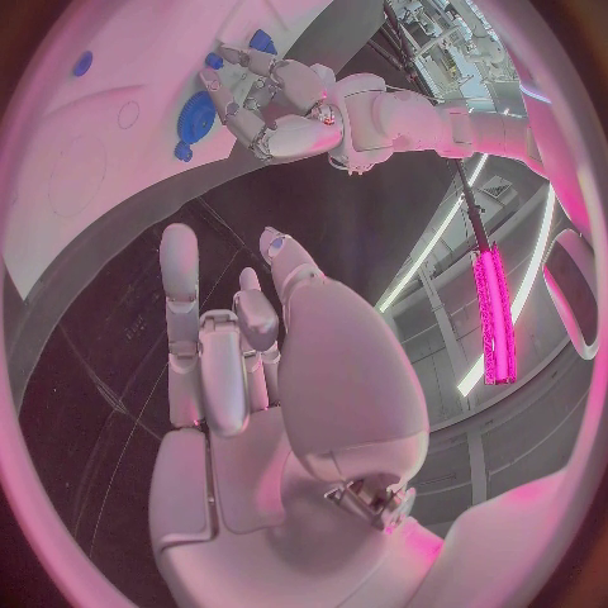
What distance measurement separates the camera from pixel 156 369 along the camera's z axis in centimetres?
51.6

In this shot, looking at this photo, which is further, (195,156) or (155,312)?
(155,312)

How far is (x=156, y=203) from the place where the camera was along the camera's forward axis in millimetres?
191

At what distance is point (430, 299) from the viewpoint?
2231 mm

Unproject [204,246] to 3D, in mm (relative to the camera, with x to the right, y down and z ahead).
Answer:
(-473, -230, 771)

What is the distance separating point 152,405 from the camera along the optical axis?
0.48 meters

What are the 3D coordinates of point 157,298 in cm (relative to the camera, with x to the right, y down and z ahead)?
(-57.5, -1.6, 56.1)

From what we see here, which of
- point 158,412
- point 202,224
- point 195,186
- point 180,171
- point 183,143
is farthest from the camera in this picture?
point 202,224

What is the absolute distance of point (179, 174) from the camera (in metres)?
0.20

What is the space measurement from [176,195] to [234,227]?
29.30 inches

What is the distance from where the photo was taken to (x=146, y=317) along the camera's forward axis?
0.51m

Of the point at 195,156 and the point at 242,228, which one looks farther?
the point at 242,228

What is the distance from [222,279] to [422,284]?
3044 millimetres

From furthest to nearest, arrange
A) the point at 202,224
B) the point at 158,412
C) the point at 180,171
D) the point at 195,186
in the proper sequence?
the point at 202,224, the point at 158,412, the point at 195,186, the point at 180,171

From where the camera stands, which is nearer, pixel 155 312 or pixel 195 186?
pixel 195 186

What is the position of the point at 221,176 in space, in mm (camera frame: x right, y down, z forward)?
(-184, -243, 342)

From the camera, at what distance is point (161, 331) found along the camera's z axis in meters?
0.56

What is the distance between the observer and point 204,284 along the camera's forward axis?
0.74 m

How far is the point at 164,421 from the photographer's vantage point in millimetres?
498

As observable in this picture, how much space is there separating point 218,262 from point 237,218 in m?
0.24

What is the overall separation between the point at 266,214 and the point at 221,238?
0.896 ft

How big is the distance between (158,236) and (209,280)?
30.1cm

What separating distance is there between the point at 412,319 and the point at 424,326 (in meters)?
0.27
